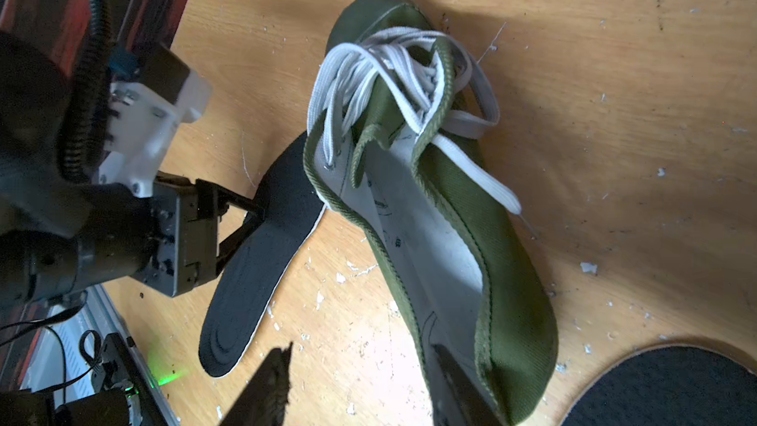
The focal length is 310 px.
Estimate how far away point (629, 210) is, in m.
0.158
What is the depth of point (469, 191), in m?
0.145
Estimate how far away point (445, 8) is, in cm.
22.9
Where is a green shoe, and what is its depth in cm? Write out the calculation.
Position in the image: (360, 172)
Opposite edges: (336, 23), (546, 382)
Size in pixels = √((546 - 336)² + (382 - 23)²) = 416 px
Actual size ≈ 23.9 cm
Depth = focal length · actual size / size in pixels = 310 · 23.9 / 416 = 17.8 cm
